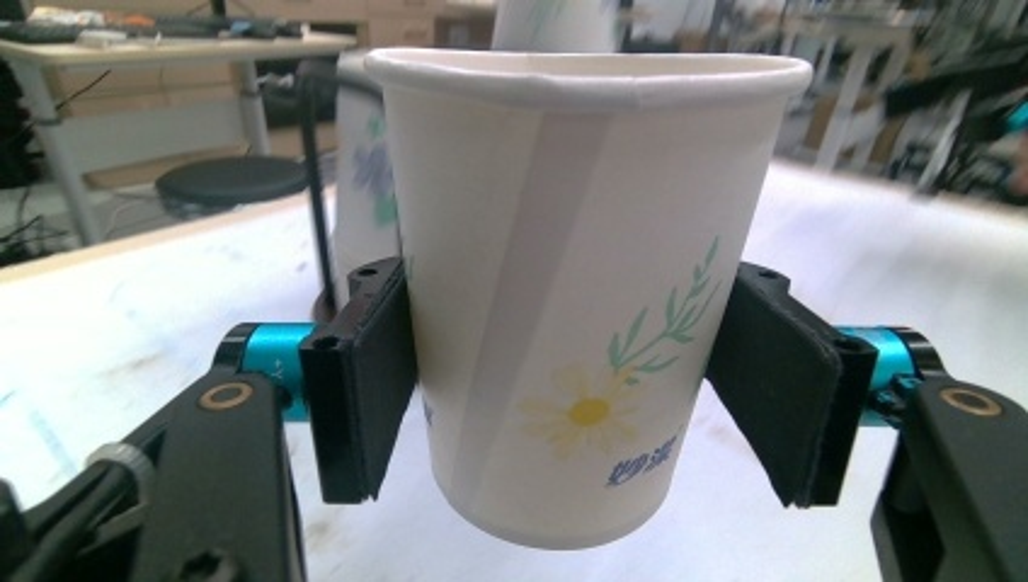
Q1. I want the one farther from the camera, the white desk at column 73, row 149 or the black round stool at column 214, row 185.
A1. Looks like the white desk.

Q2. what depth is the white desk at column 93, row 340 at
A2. Roughly 25.2 cm.

